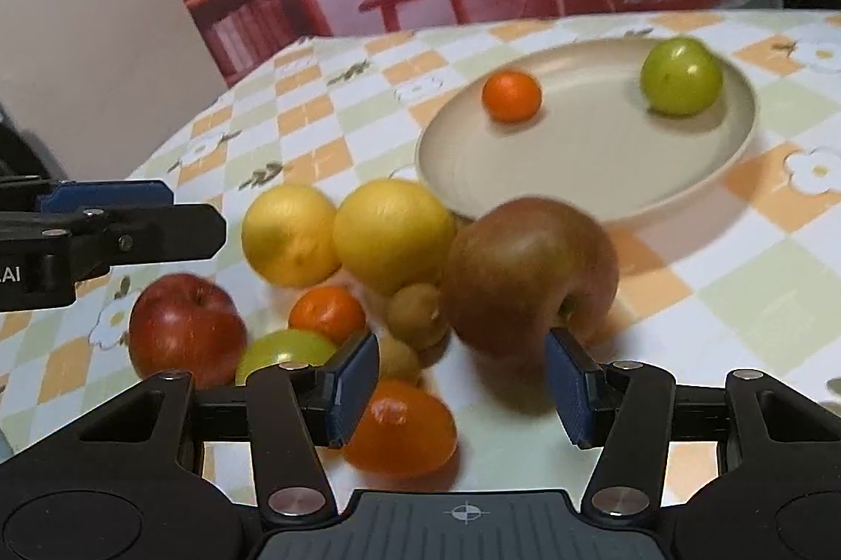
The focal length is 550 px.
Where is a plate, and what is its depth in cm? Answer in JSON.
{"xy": [593, 150], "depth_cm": 30.9}
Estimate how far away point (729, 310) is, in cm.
20.1
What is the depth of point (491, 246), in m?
0.190
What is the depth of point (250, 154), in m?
0.467
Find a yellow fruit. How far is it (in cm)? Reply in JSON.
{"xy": [286, 233], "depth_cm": 26.5}
